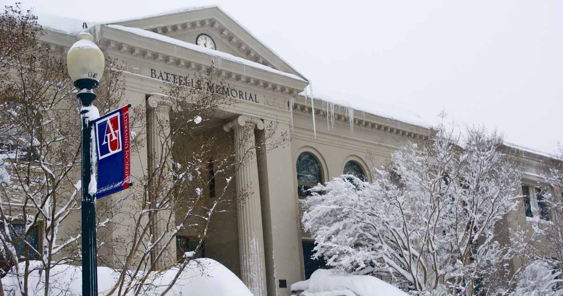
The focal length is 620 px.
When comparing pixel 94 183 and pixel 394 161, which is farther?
pixel 394 161

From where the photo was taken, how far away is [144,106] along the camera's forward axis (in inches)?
792

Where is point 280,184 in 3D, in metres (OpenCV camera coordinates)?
(-0.05, 1.50, 25.47)

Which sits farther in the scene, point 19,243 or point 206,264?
point 19,243

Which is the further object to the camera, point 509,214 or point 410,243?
point 509,214

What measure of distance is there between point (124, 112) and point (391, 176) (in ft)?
66.0

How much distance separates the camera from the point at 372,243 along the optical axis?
2419 cm

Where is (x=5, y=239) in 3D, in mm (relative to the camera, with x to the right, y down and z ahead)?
(-4786, 1585, 10852)

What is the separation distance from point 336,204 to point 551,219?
20.1 meters

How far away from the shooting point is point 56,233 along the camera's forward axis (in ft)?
38.5

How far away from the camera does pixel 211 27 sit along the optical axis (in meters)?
24.8

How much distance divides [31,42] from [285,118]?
14016 mm

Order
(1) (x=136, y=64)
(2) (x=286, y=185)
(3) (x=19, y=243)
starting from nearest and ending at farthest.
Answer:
(3) (x=19, y=243)
(1) (x=136, y=64)
(2) (x=286, y=185)

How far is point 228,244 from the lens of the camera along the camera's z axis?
1025 inches

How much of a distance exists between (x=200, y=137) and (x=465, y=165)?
13879mm

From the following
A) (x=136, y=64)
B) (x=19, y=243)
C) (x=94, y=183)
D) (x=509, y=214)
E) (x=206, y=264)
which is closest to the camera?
(x=94, y=183)

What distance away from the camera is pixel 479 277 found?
946 inches

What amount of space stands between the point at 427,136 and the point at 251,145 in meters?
12.4

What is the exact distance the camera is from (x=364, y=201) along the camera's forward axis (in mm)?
23406

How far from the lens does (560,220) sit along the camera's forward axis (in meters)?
36.3

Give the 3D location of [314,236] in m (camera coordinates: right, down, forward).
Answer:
(1.27, 3.42, 24.30)

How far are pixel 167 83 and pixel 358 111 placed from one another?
493 inches

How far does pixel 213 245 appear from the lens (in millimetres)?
26688
